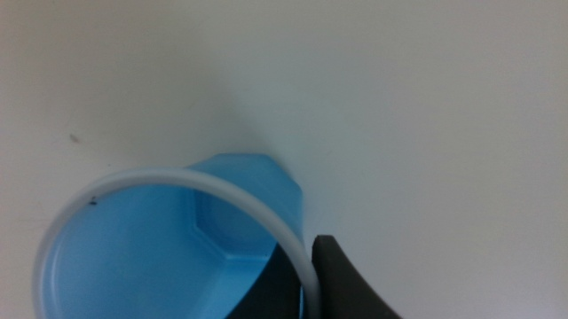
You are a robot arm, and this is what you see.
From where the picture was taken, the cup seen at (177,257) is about 153 millimetres away.
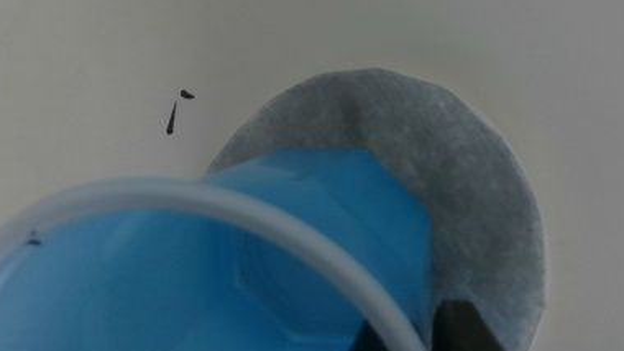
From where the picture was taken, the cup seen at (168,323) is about 162 millimetres away.
